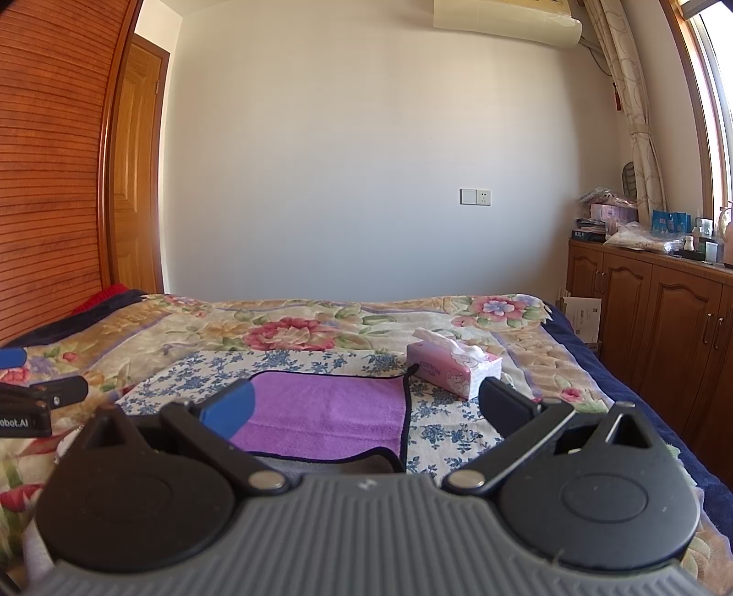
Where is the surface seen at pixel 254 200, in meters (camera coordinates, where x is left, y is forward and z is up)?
(0.659, 1.842, 0.580)

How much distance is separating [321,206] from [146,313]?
1.159m

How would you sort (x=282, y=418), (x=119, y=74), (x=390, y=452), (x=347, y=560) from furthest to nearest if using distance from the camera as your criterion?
(x=119, y=74) → (x=282, y=418) → (x=390, y=452) → (x=347, y=560)

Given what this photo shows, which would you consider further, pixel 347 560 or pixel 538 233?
pixel 538 233

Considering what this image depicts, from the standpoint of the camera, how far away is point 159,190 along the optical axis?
183.9 cm

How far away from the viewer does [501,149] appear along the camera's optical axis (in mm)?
1652

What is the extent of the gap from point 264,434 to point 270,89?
1940mm

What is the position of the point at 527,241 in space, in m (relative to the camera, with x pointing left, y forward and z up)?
(-0.904, 1.759, 0.331)

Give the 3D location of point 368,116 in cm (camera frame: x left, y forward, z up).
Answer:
(-0.2, 167.6, 101.2)

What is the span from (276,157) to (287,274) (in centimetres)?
68.8

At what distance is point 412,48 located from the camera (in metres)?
1.545

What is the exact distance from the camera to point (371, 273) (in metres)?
1.887

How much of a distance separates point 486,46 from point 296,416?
211.6 centimetres

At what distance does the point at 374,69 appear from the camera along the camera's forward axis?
1.600 meters

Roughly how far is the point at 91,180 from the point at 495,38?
85.26 inches

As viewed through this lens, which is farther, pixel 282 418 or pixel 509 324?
pixel 509 324

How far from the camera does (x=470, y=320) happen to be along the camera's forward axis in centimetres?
98.8

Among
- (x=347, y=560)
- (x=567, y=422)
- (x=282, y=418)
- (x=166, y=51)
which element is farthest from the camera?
(x=166, y=51)

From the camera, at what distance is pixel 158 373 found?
591 mm

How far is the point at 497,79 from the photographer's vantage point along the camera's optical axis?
1.547 metres

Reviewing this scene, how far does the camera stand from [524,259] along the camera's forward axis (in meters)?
1.785

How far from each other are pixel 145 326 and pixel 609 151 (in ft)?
8.099

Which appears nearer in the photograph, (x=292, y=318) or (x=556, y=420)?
(x=556, y=420)
